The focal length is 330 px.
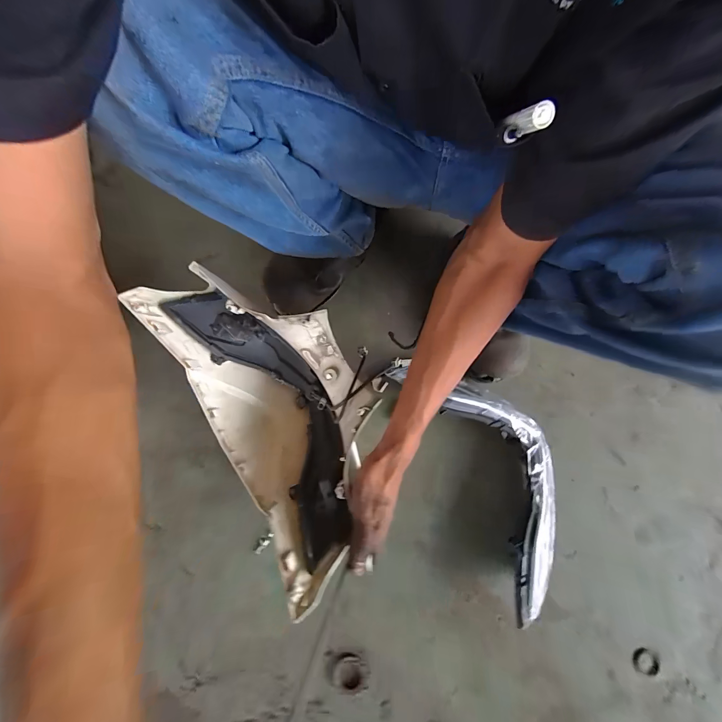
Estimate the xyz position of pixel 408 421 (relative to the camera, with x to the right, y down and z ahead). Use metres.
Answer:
(0.054, 0.068, 0.368)

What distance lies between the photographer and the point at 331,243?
0.486 m

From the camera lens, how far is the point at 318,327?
435 millimetres

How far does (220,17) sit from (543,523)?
0.621m

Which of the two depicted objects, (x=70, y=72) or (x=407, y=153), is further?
(x=407, y=153)

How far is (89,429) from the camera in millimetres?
180

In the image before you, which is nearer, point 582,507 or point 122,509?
point 122,509

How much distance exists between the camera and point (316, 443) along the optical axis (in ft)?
1.620

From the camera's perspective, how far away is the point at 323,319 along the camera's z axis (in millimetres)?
428

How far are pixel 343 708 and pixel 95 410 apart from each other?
22.91 inches

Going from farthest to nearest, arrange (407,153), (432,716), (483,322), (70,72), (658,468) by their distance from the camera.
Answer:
1. (658,468)
2. (432,716)
3. (407,153)
4. (483,322)
5. (70,72)

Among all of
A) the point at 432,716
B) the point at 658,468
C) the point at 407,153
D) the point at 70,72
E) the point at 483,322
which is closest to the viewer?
the point at 70,72

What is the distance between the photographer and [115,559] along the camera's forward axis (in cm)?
15.9

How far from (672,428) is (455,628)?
492 millimetres

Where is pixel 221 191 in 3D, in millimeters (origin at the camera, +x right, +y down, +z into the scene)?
(-126, -153, 294)

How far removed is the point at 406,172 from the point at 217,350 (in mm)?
347

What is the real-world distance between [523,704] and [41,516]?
665 mm

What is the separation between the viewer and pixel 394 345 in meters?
0.584

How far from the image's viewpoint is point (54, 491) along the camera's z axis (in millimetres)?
158

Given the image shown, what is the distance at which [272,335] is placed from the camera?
0.502 metres

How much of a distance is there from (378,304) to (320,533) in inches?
15.30

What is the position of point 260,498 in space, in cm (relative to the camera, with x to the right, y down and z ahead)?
(-13.7, 18.7, 44.5)
